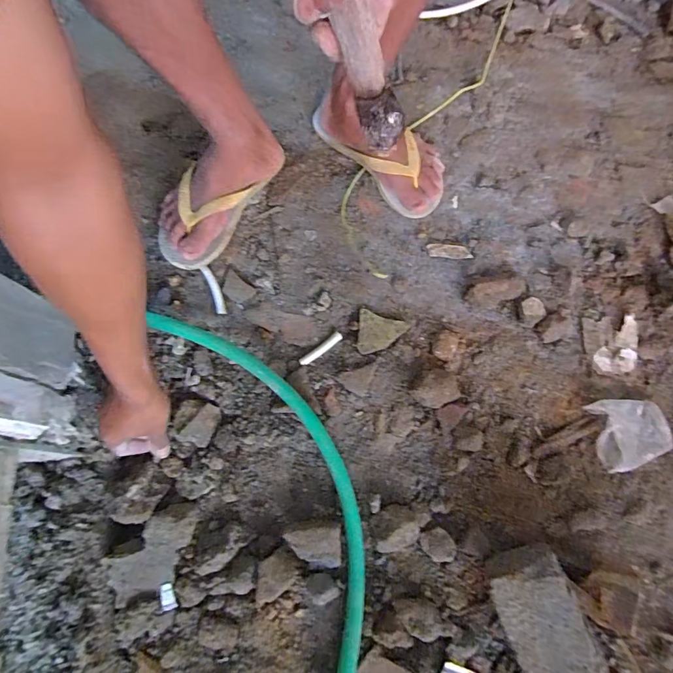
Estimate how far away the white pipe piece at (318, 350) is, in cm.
55.1
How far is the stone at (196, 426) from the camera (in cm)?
51.9
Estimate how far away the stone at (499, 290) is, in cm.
57.0
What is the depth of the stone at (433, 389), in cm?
52.8
